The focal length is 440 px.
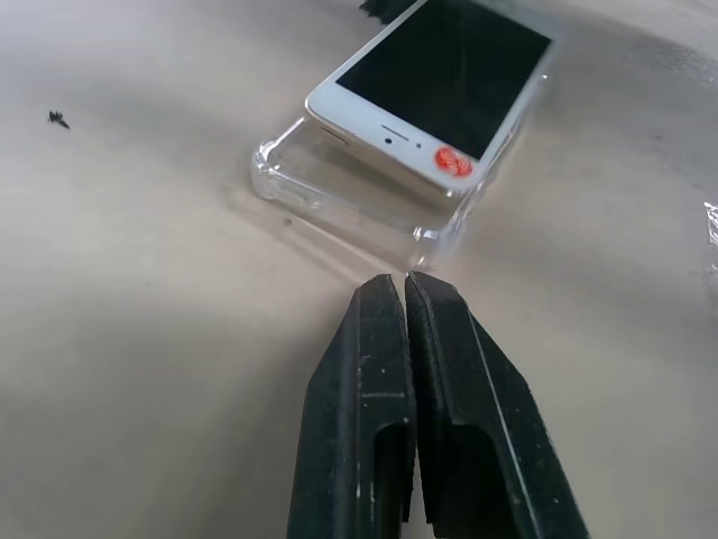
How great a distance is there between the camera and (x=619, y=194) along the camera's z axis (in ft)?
0.473

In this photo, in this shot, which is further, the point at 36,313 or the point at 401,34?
the point at 401,34

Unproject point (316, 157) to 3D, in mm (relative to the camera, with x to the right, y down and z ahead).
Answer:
(-12, -33, 129)

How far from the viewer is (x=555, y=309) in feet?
0.371

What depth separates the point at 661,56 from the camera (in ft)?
0.716

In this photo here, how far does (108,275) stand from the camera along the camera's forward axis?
0.325ft

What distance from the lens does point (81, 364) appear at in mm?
87

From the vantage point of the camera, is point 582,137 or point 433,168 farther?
point 582,137

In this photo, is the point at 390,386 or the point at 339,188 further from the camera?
the point at 339,188

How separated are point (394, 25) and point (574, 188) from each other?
88 millimetres

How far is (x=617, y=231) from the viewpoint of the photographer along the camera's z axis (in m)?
0.133

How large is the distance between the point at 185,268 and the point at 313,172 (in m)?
0.045

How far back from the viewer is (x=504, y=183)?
0.454 ft

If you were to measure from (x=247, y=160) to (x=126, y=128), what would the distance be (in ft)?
0.114

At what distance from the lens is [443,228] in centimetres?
12.1

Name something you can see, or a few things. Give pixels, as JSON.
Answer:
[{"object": "clear plastic phone case", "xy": [336, 213]}]

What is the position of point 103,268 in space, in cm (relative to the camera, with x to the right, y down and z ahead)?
(-5.8, 0.0, 10.0)

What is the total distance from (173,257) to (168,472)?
4.8cm
